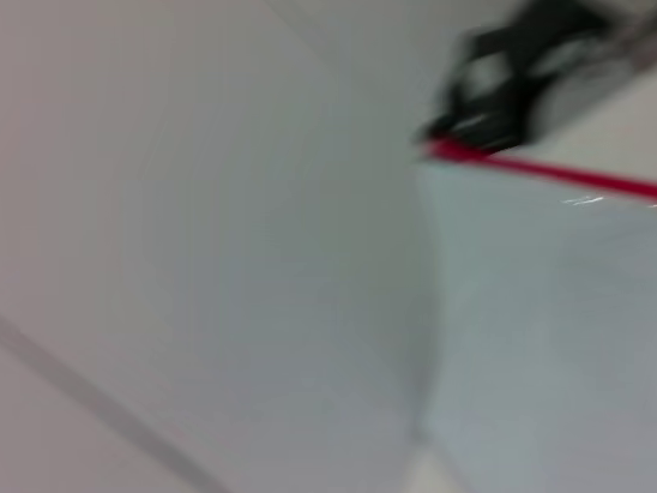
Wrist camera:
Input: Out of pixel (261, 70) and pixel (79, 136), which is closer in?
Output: Pixel (79, 136).
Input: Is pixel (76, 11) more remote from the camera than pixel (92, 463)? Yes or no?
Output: Yes.
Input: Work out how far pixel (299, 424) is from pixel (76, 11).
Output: 32.5 cm.
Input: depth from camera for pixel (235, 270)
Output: 51.5 cm.
